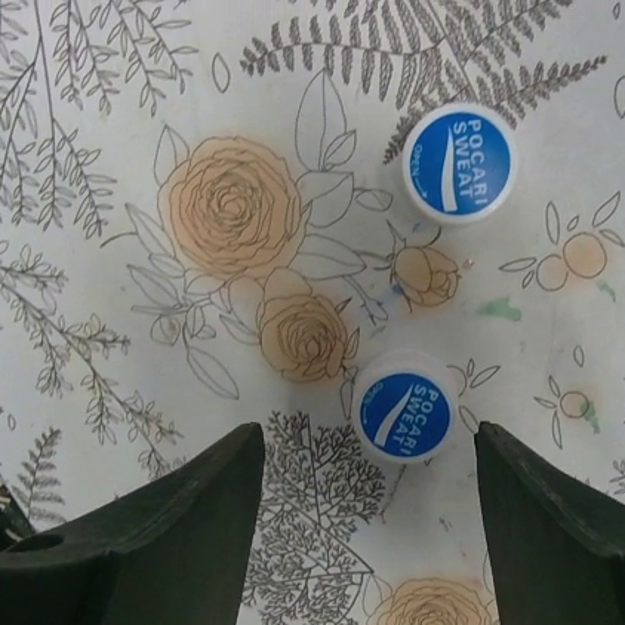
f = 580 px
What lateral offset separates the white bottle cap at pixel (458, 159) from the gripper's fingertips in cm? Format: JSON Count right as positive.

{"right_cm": 2.1}

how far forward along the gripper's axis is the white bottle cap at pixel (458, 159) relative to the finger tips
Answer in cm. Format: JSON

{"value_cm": 4.7}

